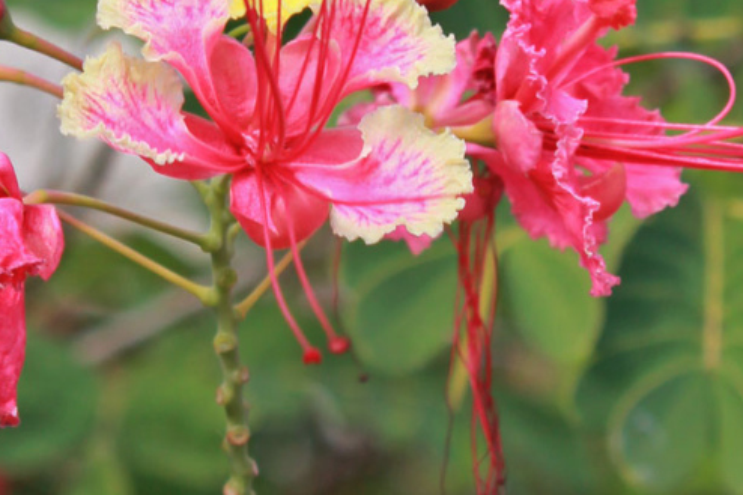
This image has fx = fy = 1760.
pixel column 605, row 369-the pink petal with red veins near column 142, row 116 closer to camera: The pink petal with red veins near column 142, row 116
closer one (the long red stamen filament near column 275, row 282, pixel column 689, row 289): The long red stamen filament near column 275, row 282
depth to pixel column 358, row 294: 11.4 in
